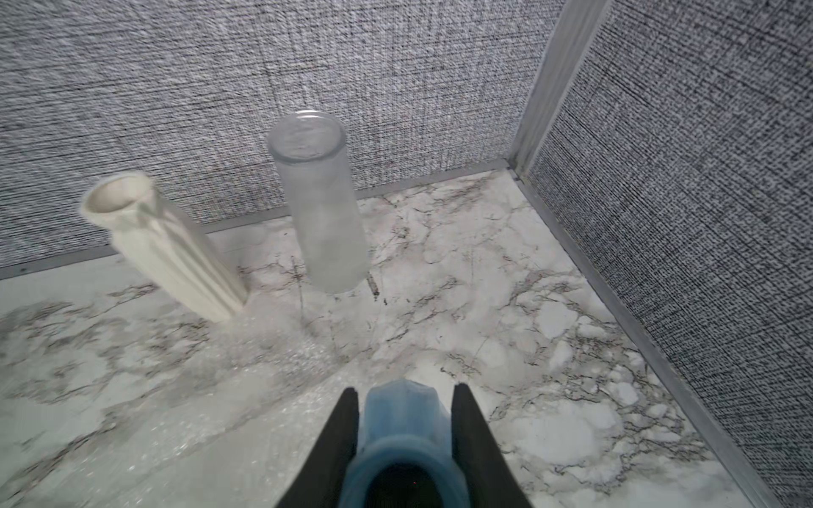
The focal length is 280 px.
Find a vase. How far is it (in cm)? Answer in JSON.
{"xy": [156, 237], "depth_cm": 24.4}
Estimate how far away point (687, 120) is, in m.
0.317
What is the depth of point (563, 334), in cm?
36.6
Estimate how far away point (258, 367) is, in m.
0.339
